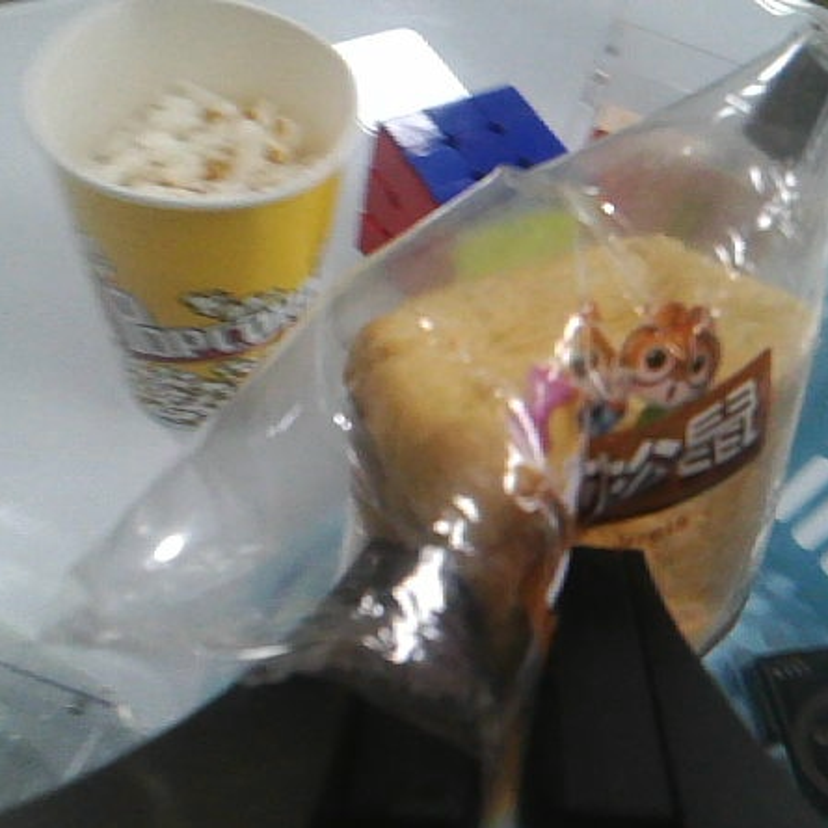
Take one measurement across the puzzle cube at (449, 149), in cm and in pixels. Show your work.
Actual span ≈ 10.3 cm
Edges: (367, 192), (531, 107)
Apparent span = √((531 - 367)² + (192 - 107)²) = 185 px
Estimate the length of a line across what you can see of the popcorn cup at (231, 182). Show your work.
Actual span ≈ 11.0 cm
Edges: (83, 241), (353, 135)
Apparent span = √((353 - 83)² + (241 - 135)²) = 290 px
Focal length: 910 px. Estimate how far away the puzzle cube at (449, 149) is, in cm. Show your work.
Depth = focal length · actual span / apparent span = 910 · 10.3 / 185 = 50.7 cm
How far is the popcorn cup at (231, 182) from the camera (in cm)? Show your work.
Depth = focal length · actual span / apparent span = 910 · 11.0 / 290 = 34.5 cm
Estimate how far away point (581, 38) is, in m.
0.708
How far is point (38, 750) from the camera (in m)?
0.373
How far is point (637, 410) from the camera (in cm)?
11.7
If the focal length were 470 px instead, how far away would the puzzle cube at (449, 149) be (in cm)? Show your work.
Depth = focal length · actual span / apparent span = 470 · 10.3 / 185 = 26.2 cm
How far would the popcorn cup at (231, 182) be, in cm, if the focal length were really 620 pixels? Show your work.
Depth = focal length · actual span / apparent span = 620 · 11.0 / 290 = 23.5 cm
